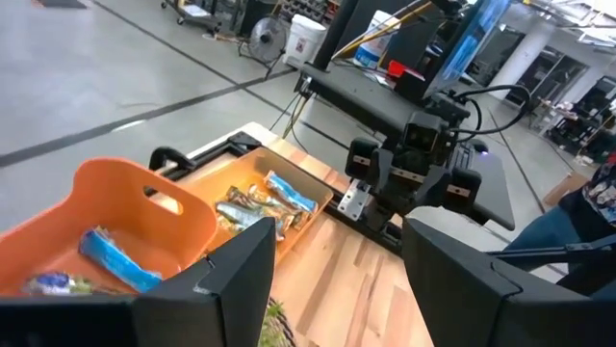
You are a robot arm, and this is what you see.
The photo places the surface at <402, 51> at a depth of 1148 mm.
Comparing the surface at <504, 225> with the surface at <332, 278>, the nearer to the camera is the surface at <332, 278>.
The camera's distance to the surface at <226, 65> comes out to 3332 mm.
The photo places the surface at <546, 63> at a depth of 4588 mm.
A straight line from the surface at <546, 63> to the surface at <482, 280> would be 5952 mm long.
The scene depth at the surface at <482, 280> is 63 mm.
